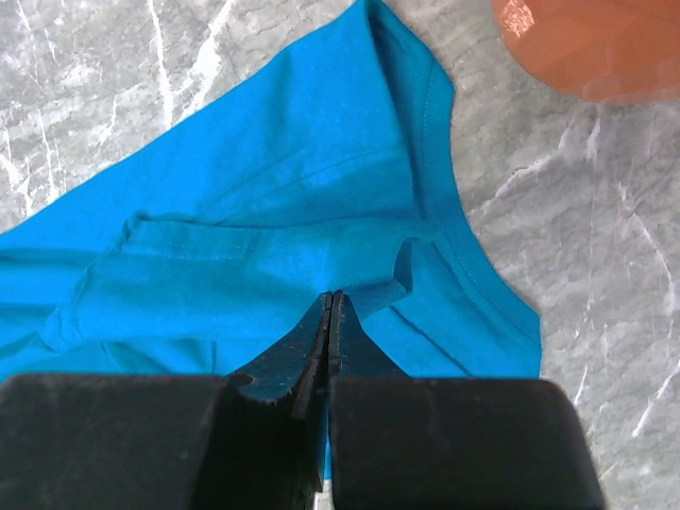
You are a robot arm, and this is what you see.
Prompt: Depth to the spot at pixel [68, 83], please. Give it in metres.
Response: Maybe 0.24 m.

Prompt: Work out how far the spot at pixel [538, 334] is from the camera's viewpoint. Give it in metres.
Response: Its depth is about 0.25 m.

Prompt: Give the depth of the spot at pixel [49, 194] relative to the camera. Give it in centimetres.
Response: That's 25 cm.

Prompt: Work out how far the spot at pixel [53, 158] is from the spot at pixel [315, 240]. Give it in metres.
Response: Approximately 0.17 m.

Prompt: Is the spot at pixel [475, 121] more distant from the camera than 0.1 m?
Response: yes

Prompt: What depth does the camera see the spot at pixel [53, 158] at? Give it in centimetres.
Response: Looks like 25 cm.

